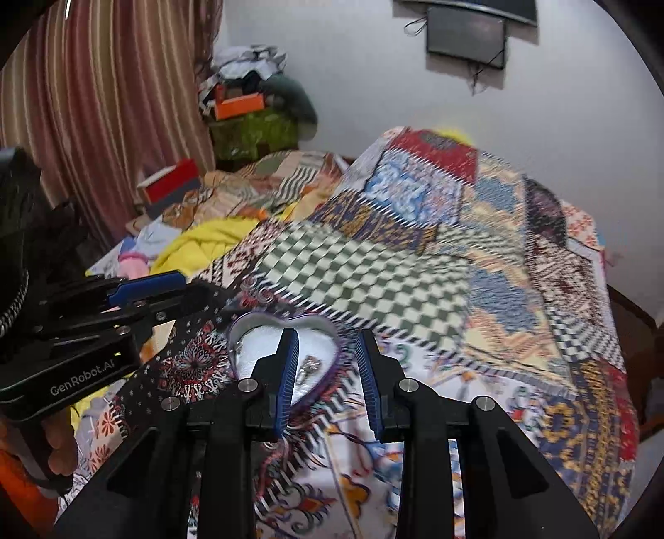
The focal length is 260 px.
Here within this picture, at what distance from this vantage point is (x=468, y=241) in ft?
1.292

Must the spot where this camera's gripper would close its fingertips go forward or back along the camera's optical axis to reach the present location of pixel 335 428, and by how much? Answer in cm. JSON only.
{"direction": "forward", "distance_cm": 5.6}

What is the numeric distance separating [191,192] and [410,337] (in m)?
0.867

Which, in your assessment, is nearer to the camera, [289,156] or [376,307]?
[376,307]

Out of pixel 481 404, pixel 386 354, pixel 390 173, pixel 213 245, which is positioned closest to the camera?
pixel 481 404

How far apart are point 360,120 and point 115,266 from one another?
144.8 centimetres

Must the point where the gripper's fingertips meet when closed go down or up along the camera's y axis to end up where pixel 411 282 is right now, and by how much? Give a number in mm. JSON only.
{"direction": "up", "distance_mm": 27}

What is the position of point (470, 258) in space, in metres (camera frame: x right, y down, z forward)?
(0.219, -0.023, 0.338)

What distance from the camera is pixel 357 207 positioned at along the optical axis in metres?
0.487

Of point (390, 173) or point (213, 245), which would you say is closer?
point (213, 245)

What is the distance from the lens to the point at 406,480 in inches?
1.77

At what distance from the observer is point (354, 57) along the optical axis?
1.045 metres

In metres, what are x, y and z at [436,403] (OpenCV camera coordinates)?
(0.035, 0.040, 0.067)

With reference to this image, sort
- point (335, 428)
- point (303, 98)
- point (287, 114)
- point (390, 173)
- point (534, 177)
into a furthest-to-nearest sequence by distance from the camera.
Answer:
point (287, 114), point (303, 98), point (534, 177), point (390, 173), point (335, 428)

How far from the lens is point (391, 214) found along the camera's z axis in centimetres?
48.2

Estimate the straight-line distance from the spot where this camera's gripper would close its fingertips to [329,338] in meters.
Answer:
0.091

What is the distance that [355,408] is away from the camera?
199mm

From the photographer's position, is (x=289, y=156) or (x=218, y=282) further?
(x=289, y=156)

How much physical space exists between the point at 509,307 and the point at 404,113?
51.81 inches

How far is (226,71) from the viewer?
1.088 m

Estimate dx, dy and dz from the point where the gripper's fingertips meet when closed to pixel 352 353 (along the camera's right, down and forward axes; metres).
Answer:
(0.026, 0.039, 0.105)

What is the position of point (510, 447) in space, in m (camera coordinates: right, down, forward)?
(0.054, 0.050, 0.046)

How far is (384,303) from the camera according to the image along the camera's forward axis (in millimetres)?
250

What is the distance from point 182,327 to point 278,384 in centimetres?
25.8

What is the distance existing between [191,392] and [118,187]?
5.173ft

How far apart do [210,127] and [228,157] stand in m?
0.258

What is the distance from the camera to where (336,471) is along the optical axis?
0.159 m
